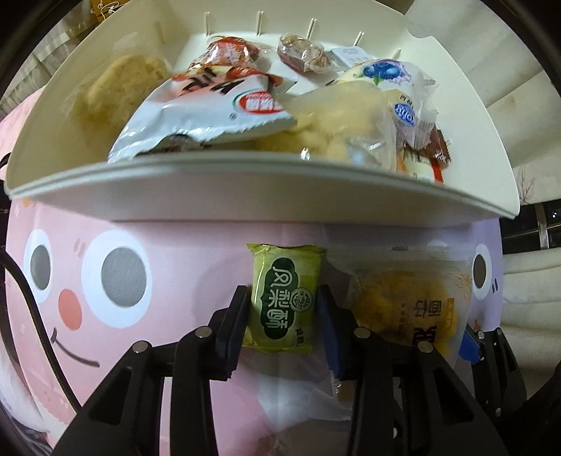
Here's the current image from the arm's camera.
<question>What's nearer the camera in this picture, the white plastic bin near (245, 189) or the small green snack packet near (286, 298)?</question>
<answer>the white plastic bin</answer>
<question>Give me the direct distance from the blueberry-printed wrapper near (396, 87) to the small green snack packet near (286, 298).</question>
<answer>about 13.9 centimeters</answer>
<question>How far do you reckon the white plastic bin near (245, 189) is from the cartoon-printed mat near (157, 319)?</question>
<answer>about 10.5 centimeters</answer>
